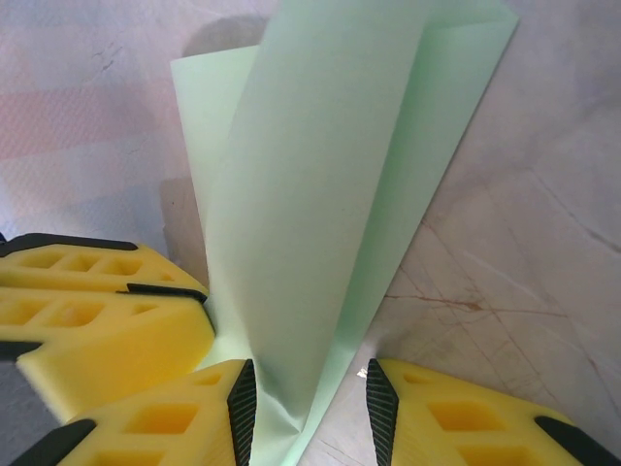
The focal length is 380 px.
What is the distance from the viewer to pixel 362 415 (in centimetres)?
10.1

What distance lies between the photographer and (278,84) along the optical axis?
75mm

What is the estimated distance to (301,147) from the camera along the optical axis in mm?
76

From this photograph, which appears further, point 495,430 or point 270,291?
point 270,291

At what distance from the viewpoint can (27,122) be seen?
0.186 m

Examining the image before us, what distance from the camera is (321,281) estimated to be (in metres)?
0.084

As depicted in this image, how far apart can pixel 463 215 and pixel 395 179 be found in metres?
0.014

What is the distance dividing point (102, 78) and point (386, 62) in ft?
0.347

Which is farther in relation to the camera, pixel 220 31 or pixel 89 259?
pixel 89 259

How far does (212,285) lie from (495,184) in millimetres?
74

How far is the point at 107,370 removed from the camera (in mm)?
83

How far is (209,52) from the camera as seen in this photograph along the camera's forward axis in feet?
0.294

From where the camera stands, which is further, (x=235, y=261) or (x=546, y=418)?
(x=235, y=261)

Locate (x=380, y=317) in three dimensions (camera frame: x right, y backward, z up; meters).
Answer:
(0.017, -0.085, -0.019)

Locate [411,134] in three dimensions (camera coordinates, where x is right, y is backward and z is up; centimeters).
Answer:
(1.8, -6.6, 1.7)

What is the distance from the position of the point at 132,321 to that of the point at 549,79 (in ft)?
0.302

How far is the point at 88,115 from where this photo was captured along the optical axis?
0.463 feet

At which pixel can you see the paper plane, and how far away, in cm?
[320,175], 7.6 cm
